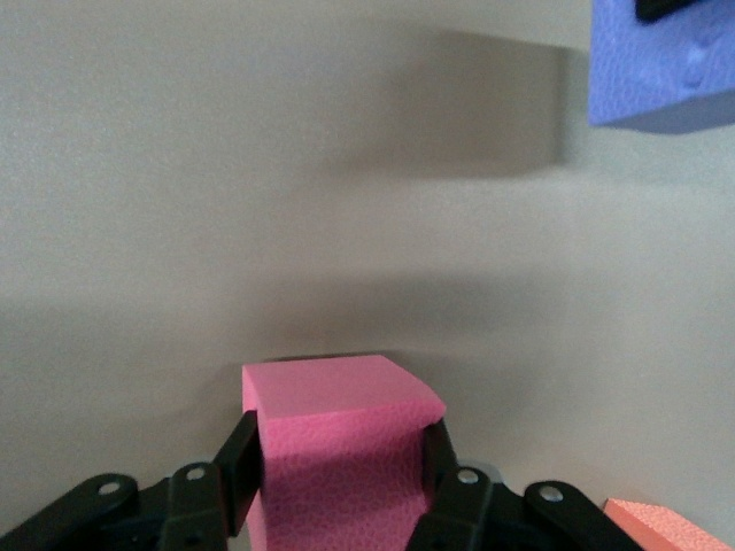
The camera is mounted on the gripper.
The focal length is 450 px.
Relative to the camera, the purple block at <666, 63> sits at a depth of 13.2cm.
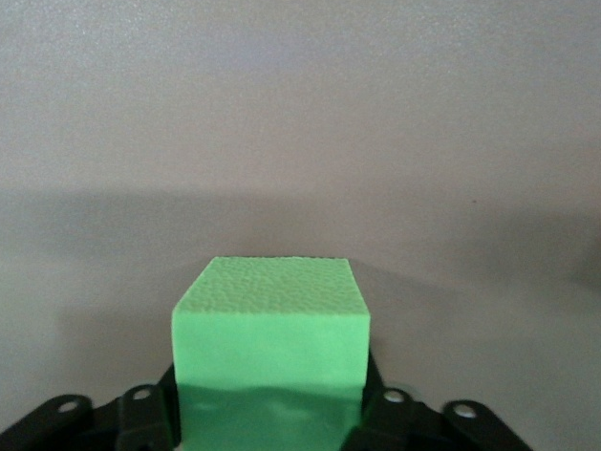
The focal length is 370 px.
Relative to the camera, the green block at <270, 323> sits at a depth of 11.6cm.
